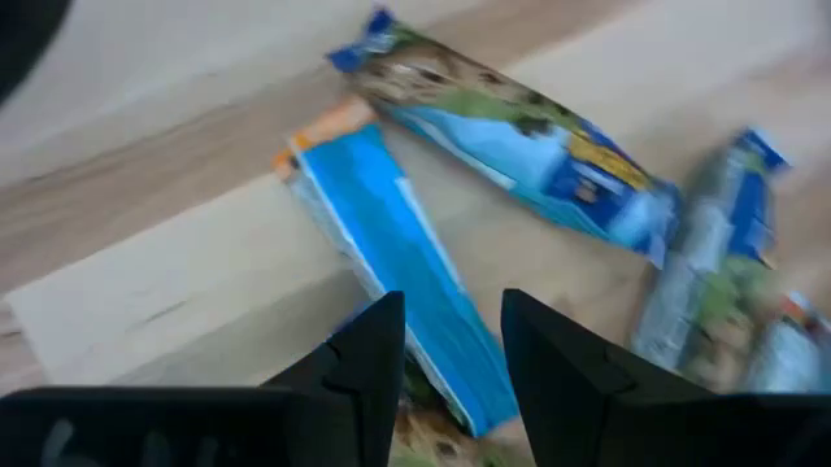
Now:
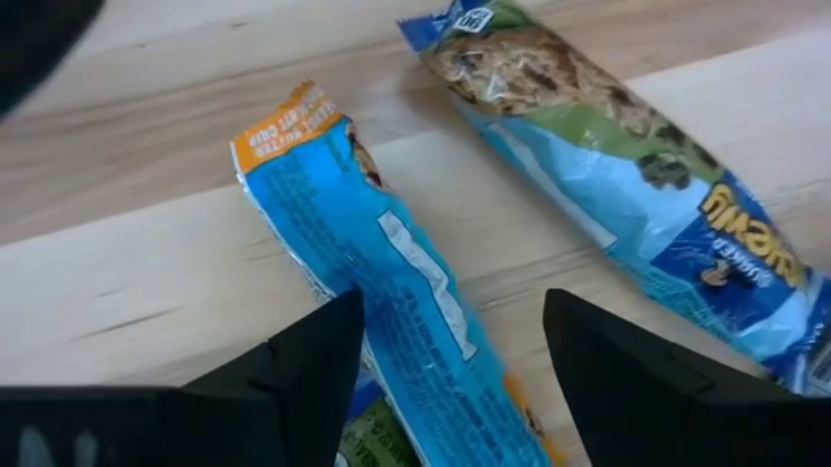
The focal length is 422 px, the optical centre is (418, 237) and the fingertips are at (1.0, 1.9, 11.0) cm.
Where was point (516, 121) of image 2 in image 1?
[421, 108]
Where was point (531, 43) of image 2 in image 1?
[423, 53]
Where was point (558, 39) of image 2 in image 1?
[437, 47]
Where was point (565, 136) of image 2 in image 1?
[457, 113]
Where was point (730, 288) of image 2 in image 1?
[599, 201]
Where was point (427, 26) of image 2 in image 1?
[350, 54]
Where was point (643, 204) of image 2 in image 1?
[525, 151]
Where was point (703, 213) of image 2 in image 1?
[568, 150]
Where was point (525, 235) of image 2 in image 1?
[451, 190]
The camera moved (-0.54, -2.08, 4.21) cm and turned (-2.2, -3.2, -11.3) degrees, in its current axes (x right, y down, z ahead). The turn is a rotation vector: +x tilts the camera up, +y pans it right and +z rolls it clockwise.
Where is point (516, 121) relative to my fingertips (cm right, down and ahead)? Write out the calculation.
In image 1: (421, 108)
Lens distortion: small
Corrected for the turn = (421, 108) rotated by (2.2, 3.2, 11.3) degrees = (472, 95)
Disparity in x = 472 - 516 = -44 px
Pixels from centre = 472 - 418 = 54 px
Depth = (focal length × move right - pixels from centre × move ahead) / disparity = (422 × (-0.54) - 54 × 4.21) / (-44) = (-227.88 - 227.34) / (-44) = -455.22 / (-44) = 10.3 cm
Right of the camera = (x - centre x) × depth / focal length = (516 - 418) × 10.3 / 422 = 2.4 cm
Down from the camera = (y - centre y) × depth / focal length = (121 - 237) × 10.3 / 422 = -2.8 cm
Offset = (right, down, depth) - fingertips = (2.4, -2.8, 10.3) - (1.0, 1.9, 11.0) = (1.4, -4.7, -0.7) cm
Between the fingers? no
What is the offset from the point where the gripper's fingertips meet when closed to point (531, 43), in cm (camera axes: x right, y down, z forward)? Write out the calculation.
In image 1: (423, 53)
Lens distortion: small
Corrected for the turn = (423, 53) rotated by (2.2, 3.2, 11.3) degrees = (485, 40)
Disparity in x = 485 - 531 = -46 px
Pixels from centre = 485 - 418 = 67 px
Depth = (focal length × move right - pixels from centre × move ahead) / disparity = (422 × (-0.54) - 67 × 4.21) / (-46) = (-227.88 - 282.07) / (-46) = -509.95 / (-46) = 11.1 cm
Right of the camera = (x - centre x) × depth / focal length = (531 - 418) × 11.1 / 422 = 3.0 cm
Down from the camera = (y - centre y) × depth / focal length = (43 - 237) × 11.1 / 422 = -5.1 cm
Offset = (right, down, depth) - fingertips = (3.0, -5.1, 11.1) - (1.0, 1.9, 11.0) = (2.0, -7.0, 0.1) cm
Between the fingers? no
